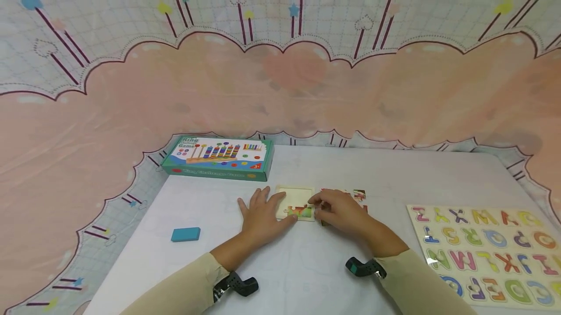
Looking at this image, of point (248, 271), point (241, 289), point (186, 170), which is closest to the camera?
point (241, 289)

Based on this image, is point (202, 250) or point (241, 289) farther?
point (202, 250)

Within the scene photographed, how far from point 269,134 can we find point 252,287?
0.46 meters

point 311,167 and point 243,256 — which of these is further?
point 311,167

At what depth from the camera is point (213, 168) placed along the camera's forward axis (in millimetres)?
596

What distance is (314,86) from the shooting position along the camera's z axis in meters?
0.51

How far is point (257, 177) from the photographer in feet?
1.96

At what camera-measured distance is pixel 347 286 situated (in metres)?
0.42

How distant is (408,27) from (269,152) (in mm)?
451

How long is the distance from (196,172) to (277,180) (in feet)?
0.77

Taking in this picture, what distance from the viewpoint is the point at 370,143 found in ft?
2.23

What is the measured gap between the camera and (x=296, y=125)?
63.0 centimetres

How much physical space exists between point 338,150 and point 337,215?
29.9 cm

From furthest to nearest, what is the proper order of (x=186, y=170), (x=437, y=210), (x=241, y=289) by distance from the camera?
(x=186, y=170) > (x=437, y=210) > (x=241, y=289)

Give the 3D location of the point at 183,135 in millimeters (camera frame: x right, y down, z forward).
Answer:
(-341, -80, 693)

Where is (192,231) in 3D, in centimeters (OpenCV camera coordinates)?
(-22.5, 19.5, 50.2)

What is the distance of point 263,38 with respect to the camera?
434 mm

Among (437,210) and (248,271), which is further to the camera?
(437,210)

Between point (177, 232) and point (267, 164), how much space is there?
0.30m

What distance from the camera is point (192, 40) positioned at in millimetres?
445

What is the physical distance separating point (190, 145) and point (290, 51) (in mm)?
429

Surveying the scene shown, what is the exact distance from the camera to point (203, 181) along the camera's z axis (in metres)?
0.64

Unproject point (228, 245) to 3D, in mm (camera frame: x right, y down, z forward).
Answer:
(-115, 193, 419)
